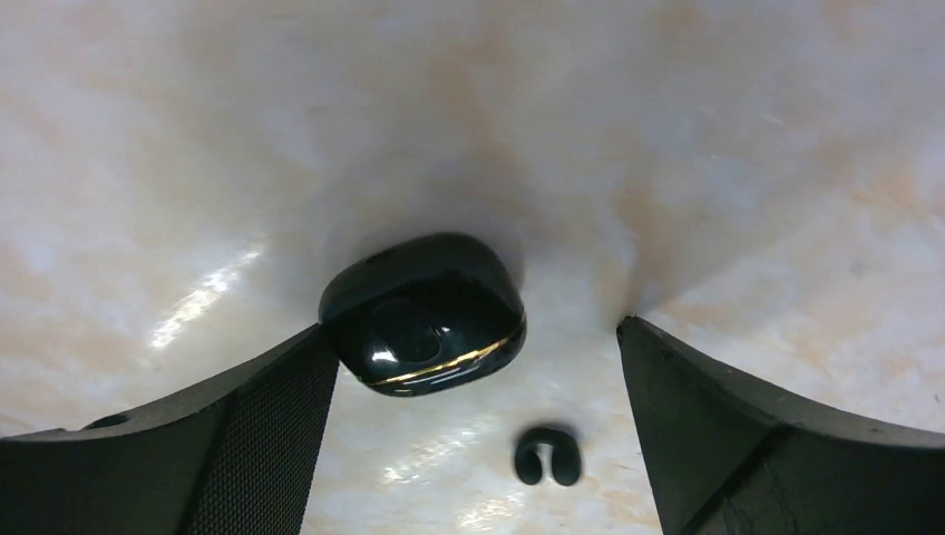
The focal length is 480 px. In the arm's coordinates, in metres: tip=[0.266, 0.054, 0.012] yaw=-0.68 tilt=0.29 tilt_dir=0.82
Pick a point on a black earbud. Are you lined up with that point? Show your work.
Black earbud: at (565, 454)
Where the gripper would land: (480, 330)
Gap right in the image ~ 0.031 m
Gap up in the image ~ -0.054 m
Image right, in the arm's axes = (cos(yaw), sin(yaw)) = (cos(-0.68), sin(-0.68)) = (0.778, -0.629)
Image up, in the arm's axes = (-sin(yaw), cos(yaw)) = (0.629, 0.778)
Move = gap right * image right + gap up * image up = 0.031 * (0.778, -0.629) + (-0.054) * (0.629, 0.778) = (-0.010, -0.062) m
Target = tip + move = (0.266, 0.054) + (-0.010, -0.062) = (0.256, -0.008) m
Distance to move = sqrt((-0.010)**2 + (-0.062)**2) = 0.063 m
Lined up (within 0.02 m)? 0.063 >= 0.02, so no
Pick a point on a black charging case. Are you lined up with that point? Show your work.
Black charging case: at (421, 311)
Where the gripper would land: (480, 330)
Gap right in the image ~ -0.015 m
Gap up in the image ~ 0.023 m
Image right, in the arm's axes = (cos(yaw), sin(yaw)) = (cos(-0.68), sin(-0.68)) = (0.778, -0.629)
Image up, in the arm's axes = (-sin(yaw), cos(yaw)) = (0.629, 0.778)
Move = gap right * image right + gap up * image up = -0.015 * (0.778, -0.629) + 0.023 * (0.629, 0.778) = (0.003, 0.027) m
Target = tip + move = (0.266, 0.054) + (0.003, 0.027) = (0.269, 0.081) m
Distance to move = sqrt(0.003**2 + 0.027**2) = 0.027 m
Lined up (within 0.02 m)? 0.027 >= 0.02, so no
